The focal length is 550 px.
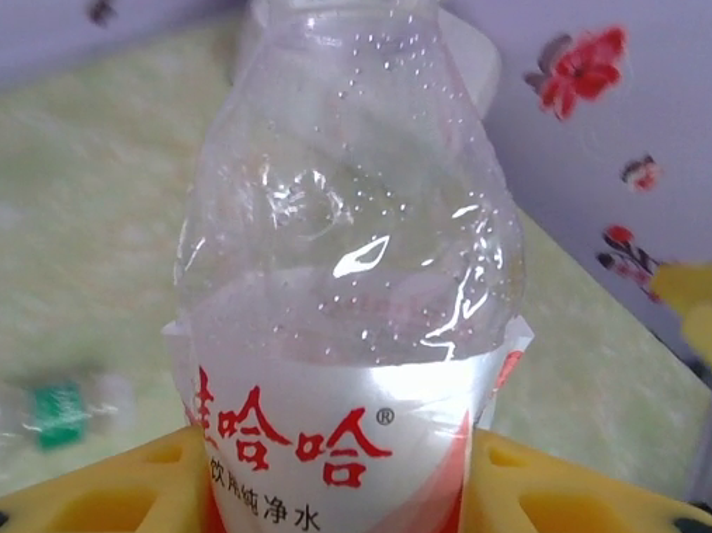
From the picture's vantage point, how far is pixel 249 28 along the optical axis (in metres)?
0.535

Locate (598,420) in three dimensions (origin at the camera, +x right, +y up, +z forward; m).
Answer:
(0.240, -0.152, 0.559)

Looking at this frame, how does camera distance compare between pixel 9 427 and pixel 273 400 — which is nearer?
pixel 273 400

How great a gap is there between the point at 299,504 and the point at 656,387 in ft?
2.129

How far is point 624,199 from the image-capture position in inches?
26.34

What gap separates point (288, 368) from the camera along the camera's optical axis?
0.223 feet

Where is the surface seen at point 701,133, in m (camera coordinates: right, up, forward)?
(0.362, 0.139, 0.588)

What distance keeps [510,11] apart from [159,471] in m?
0.676

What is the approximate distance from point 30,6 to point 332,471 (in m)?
0.560

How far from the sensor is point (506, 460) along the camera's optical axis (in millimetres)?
78

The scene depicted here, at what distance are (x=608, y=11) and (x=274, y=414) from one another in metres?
0.646

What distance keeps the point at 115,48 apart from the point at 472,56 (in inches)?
15.32

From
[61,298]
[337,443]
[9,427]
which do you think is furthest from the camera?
[61,298]

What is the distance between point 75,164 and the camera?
462 millimetres

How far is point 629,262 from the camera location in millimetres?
704

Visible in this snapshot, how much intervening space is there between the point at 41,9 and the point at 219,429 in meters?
0.555

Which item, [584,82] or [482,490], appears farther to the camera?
[584,82]

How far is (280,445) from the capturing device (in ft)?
0.228

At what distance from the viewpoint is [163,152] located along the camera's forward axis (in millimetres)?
506

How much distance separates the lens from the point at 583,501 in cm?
7.0

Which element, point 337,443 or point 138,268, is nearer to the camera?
point 337,443

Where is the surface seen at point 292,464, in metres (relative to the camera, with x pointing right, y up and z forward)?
(-0.008, -0.025, 0.069)

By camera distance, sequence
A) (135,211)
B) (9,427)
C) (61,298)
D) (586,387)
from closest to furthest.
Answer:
1. (9,427)
2. (61,298)
3. (135,211)
4. (586,387)
